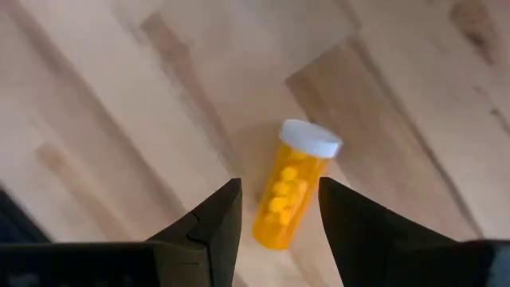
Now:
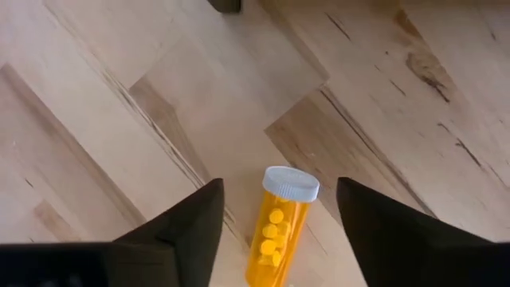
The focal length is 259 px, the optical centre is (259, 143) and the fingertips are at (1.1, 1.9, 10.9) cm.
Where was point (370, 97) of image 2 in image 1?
[404, 52]
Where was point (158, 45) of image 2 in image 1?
out of view
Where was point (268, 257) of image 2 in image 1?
[277, 214]
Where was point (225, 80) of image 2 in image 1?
[246, 21]
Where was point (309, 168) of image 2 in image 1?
[328, 124]
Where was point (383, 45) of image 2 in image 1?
out of view
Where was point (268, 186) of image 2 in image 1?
[284, 140]
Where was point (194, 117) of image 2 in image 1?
[208, 62]
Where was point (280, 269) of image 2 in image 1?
[288, 227]
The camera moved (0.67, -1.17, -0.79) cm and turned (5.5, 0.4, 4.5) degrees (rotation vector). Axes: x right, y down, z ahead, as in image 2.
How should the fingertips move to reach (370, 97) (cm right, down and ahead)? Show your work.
Match in image 1: (404, 52)
Lens distortion: small
With the camera's turn undone = (404, 52) rotated by (-5.5, -0.4, -4.5) degrees = (391, 69)
Shift in y = 69 − 97 = -28 px
Pixels from centre = 69 − 143 = -74 px
Depth = (focal length × move down − pixels from centre × move ahead) ÷ shift = (259 × (-1.17) − (-74) × (-0.79)) ÷ (-28) = (-303.03 − 58.46) ÷ (-28) = -361.49 ÷ (-28) = 12.9 cm
Right of the camera = (x − centre x) × depth ÷ focal length = (370 − 259) × 12.9 ÷ 259 = 5.5 cm
Down from the camera = (y − centre y) × depth ÷ focal length = (97 − 143) × 12.9 ÷ 259 = -2.3 cm
From the fingertips = (right, down, depth) − fingertips = (5.5, -2.3, 12.9) − (1.1, 1.9, 10.9) = (4.4, -4.2, 2.0) cm
Between the fingers? no
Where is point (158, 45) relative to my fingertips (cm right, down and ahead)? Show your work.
Match in image 1: out of view, so can't triangulate
Depth by eye ≈ 13.3 cm
Right of the camera = (x − centre x) × depth ÷ focal length = (158 − 259) × 13.3 ÷ 259 = -5.2 cm
Down from the camera = (y − centre y) × depth ÷ focal length = (45 − 143) × 13.3 ÷ 259 = -5.0 cm
From the fingertips = (right, down, depth) − fingertips = (-5.2, -5.0, 13.3) − (1.1, 1.9, 10.9) = (-6.3, -6.9, 2.4) cm
Between the fingers? no
